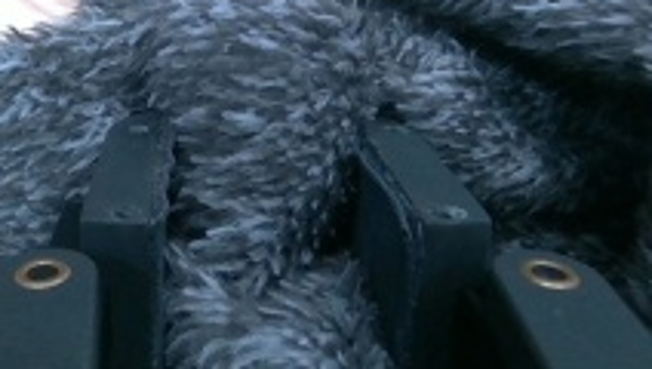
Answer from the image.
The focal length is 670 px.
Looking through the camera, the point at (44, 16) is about 127 millimetres away.
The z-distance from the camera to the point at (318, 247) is 89 millimetres.
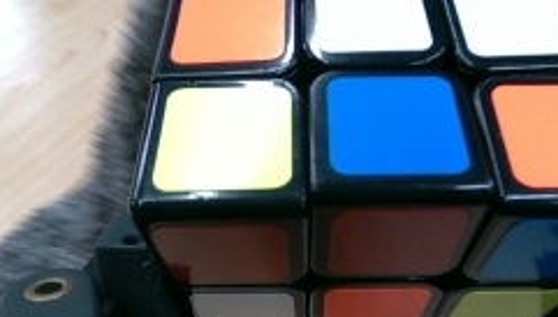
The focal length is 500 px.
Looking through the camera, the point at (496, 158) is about 52 millimetres away.
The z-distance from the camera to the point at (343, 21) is 65 millimetres.
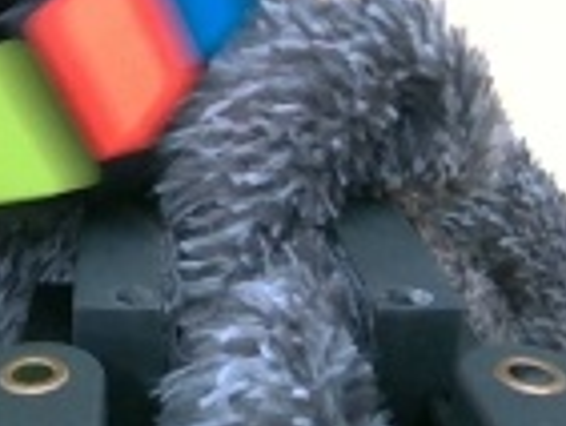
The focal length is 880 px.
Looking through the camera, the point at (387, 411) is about 76 millimetres away.
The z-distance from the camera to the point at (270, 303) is 75 millimetres.
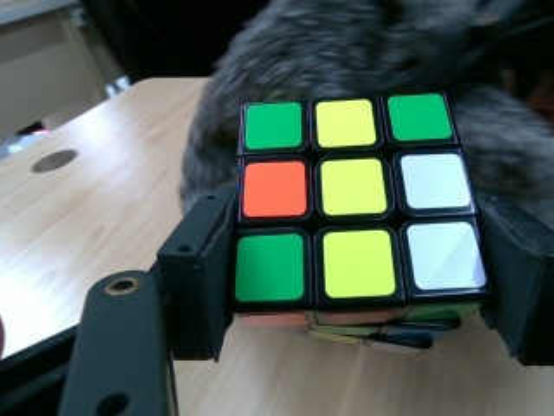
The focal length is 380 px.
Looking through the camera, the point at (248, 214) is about 95 millimetres away.
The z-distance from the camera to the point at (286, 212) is 93 millimetres.
